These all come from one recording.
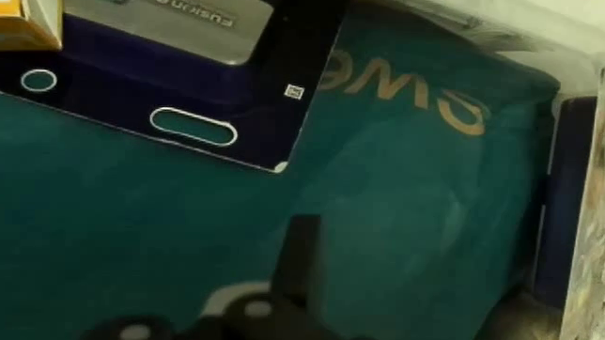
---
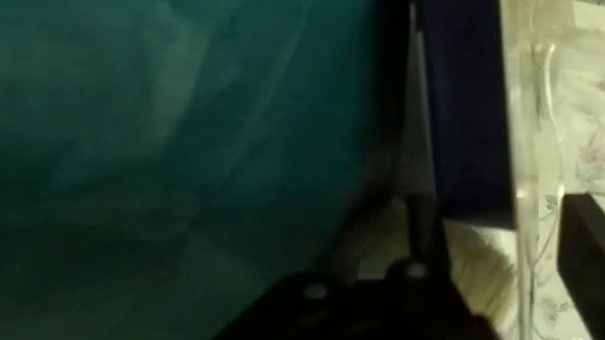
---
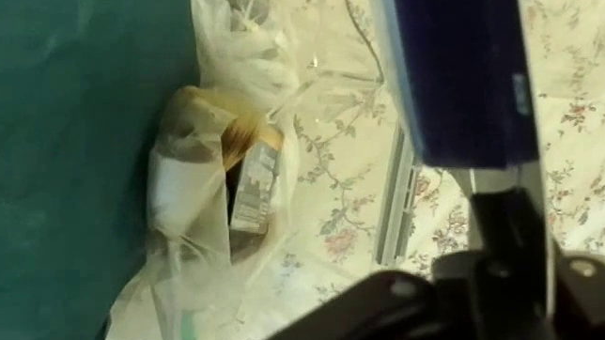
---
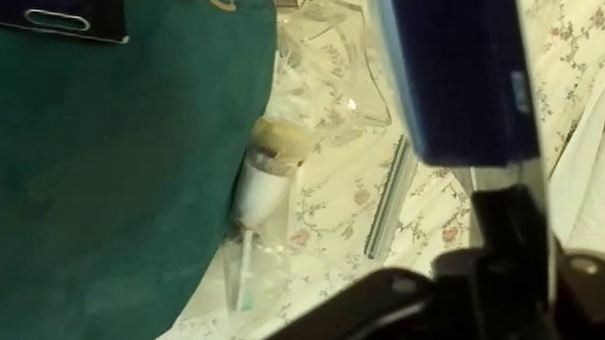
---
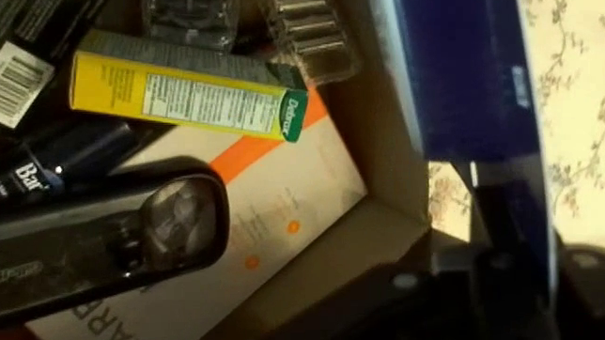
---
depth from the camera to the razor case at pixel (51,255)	13 inches
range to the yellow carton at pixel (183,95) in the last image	13 inches
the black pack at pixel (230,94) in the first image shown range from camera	11 inches
